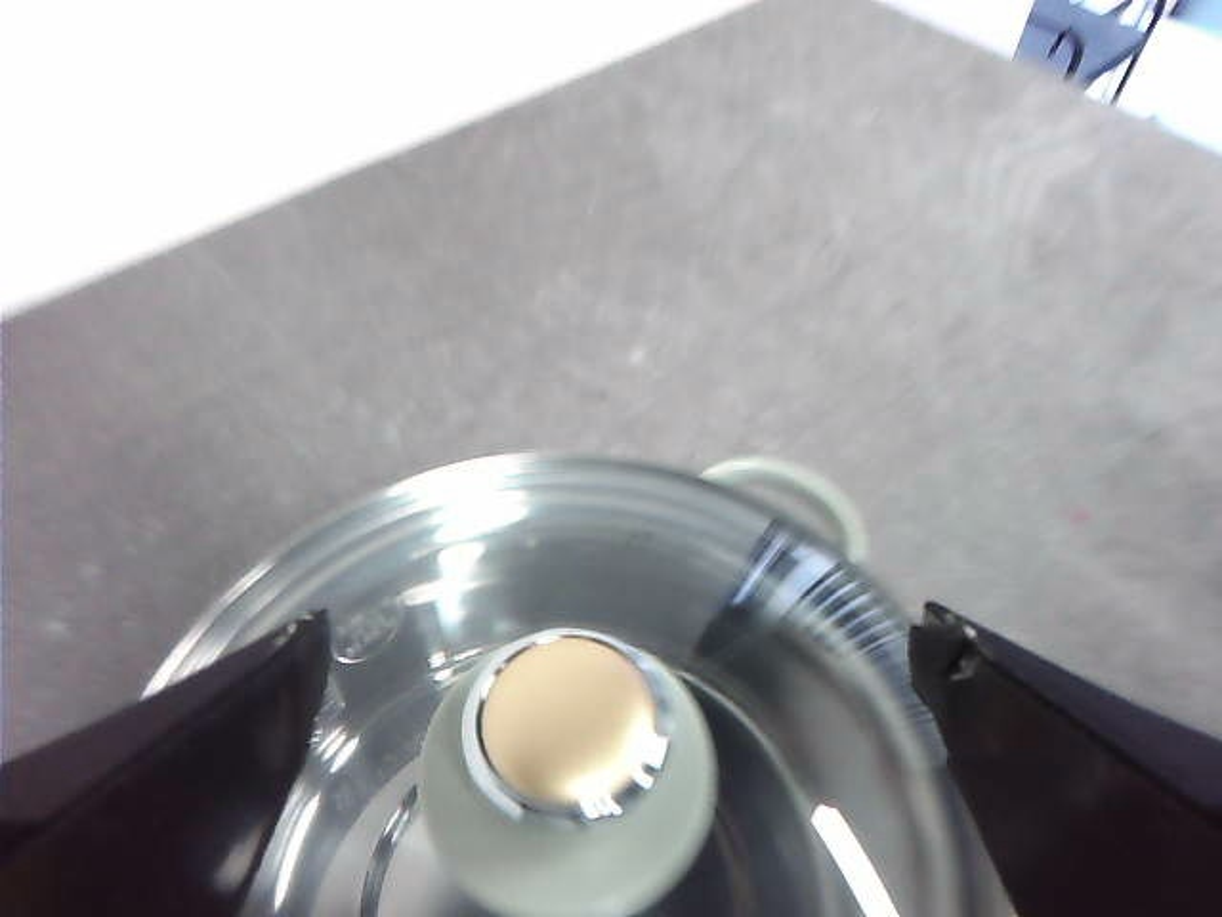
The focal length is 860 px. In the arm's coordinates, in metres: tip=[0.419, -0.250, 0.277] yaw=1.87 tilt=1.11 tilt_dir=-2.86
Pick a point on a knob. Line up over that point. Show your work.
Knob: at (568, 767)
Where the gripper would land: (615, 848)
Offset right in the image ≈ -0.011 m
Offset up in the image ≈ 0.009 m
Image right, in the arm's axes = (cos(yaw), sin(yaw)) = (cos(1.87), sin(1.87)) = (-0.295, 0.956)
Image up, in the arm's axes = (-sin(yaw), cos(yaw)) = (-0.956, -0.295)
Move = offset right × image right + offset up × image up = -0.011 × (-0.295, 0.956) + 0.009 × (-0.956, -0.295) = (-0.005, -0.013) m
Target = tip + move = (0.419, -0.250) + (-0.005, -0.013) = (0.414, -0.263) m
Distance to move = √((-0.005)² + (-0.013)²) = 0.014 m
Lined up before the move (within 0.02 m)? 0.014 < 0.02, so yes
